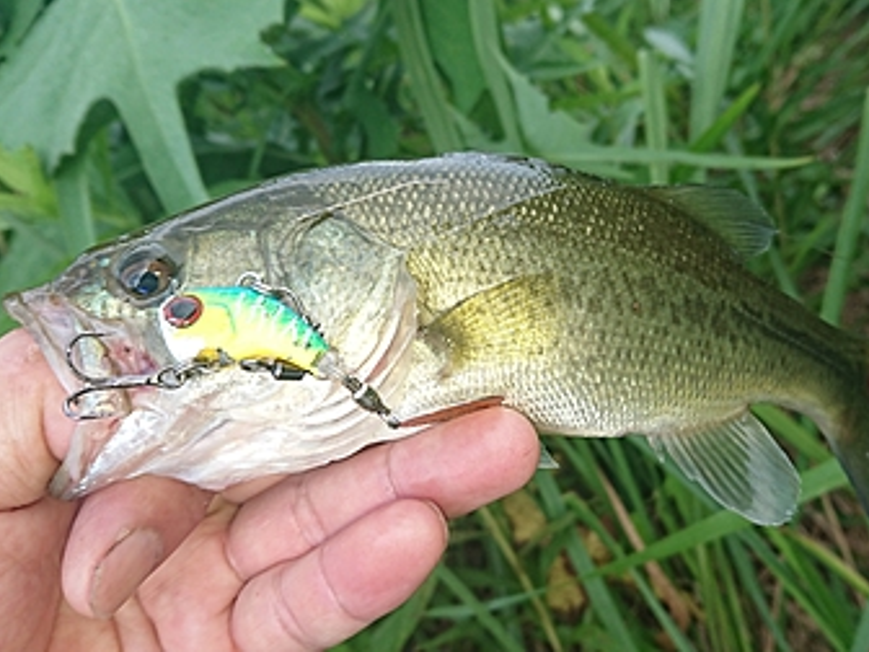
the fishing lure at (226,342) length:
4.6 centimetres
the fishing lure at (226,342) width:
1.4 centimetres
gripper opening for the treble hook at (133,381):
1.4 centimetres
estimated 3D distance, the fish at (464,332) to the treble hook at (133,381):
6.0 centimetres
